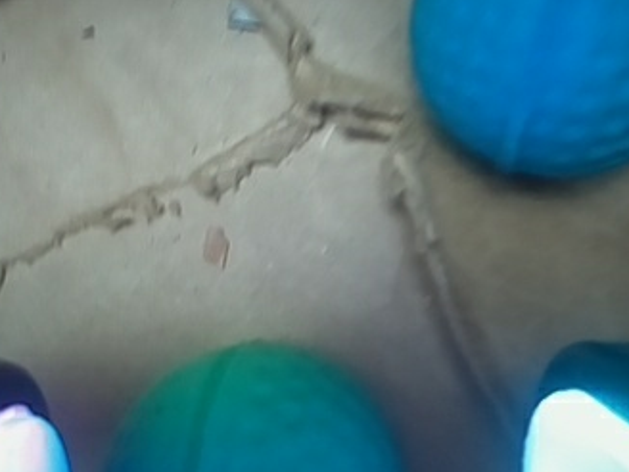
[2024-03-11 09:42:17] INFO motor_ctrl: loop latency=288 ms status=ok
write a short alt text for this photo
a blue ball and a green ball on a cracked, pale stone-like surface, with gripper tips at the bottom corners.
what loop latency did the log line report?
the log line reported a loop latency of 288 ms.
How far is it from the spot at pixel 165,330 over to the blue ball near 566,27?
They're about 7.4 cm apart.
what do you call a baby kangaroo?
a joey
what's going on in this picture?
a gripper camera is looking at a cracked grey-beige surface with two textured balls on it, one blue and one green, both partly cut off by the frame.
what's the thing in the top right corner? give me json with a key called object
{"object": "blue ball"}
